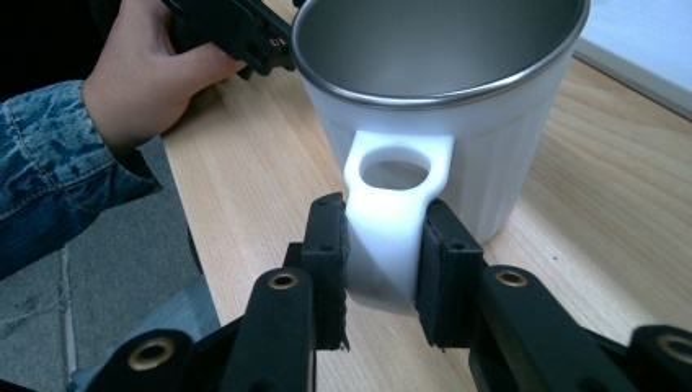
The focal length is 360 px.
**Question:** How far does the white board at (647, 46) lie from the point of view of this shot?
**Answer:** 19.5 centimetres

